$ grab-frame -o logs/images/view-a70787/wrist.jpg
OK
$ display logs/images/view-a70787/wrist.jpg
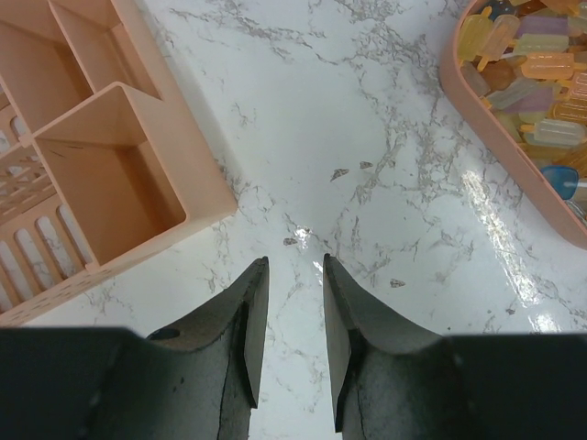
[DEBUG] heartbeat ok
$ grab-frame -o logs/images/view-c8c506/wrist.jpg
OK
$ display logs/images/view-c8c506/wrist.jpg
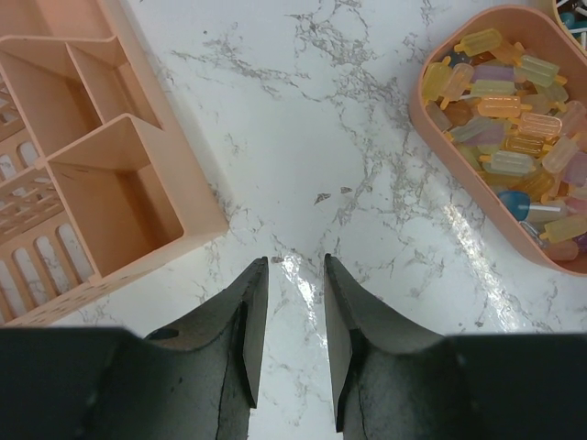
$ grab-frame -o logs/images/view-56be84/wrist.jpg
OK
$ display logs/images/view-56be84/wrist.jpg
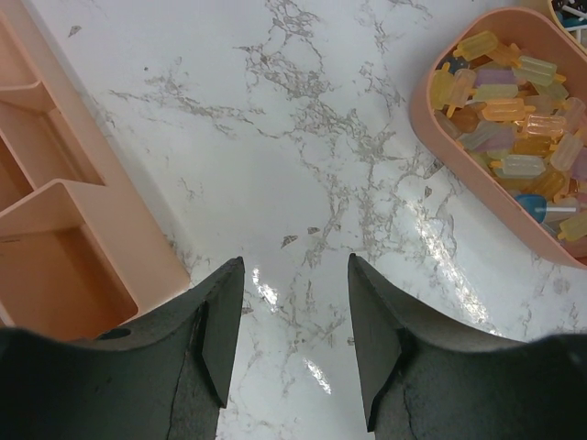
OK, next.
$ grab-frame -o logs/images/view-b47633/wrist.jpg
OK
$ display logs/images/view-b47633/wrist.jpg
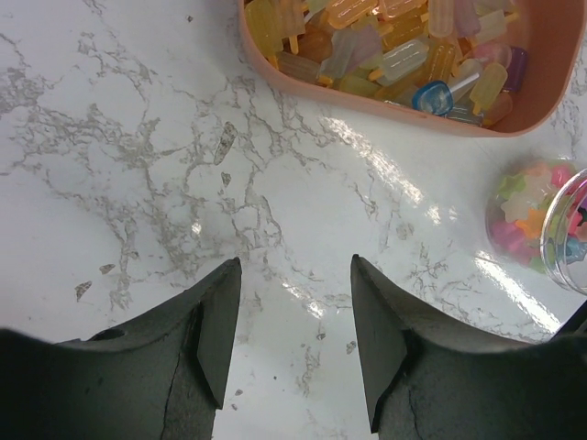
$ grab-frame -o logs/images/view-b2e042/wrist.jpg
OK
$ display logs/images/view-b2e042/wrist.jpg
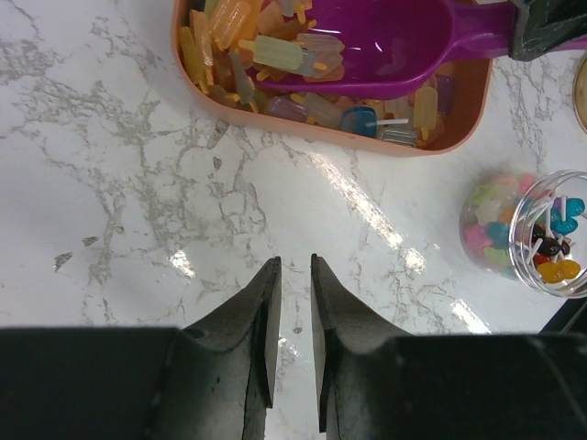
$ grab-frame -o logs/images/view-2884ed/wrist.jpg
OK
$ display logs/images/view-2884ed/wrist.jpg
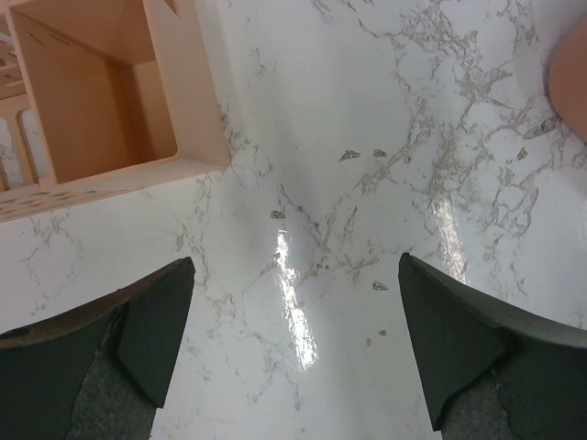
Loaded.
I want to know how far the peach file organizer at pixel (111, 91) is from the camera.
22.8 cm
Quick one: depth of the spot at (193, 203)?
25.2 cm
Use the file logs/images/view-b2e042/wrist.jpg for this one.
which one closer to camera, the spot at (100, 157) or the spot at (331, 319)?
the spot at (331, 319)
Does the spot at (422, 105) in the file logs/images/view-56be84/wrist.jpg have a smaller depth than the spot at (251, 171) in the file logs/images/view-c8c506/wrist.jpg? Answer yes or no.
yes
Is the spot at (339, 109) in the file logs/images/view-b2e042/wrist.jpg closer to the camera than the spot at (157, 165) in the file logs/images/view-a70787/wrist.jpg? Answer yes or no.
yes
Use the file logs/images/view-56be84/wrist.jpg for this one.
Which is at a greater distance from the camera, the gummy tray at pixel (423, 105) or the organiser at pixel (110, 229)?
the gummy tray
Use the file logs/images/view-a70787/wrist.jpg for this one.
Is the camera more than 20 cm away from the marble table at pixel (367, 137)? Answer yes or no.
yes
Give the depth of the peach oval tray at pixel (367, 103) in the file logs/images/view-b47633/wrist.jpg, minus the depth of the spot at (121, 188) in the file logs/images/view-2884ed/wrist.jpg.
-3.2 cm
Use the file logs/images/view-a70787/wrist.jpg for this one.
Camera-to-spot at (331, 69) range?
25.8 cm
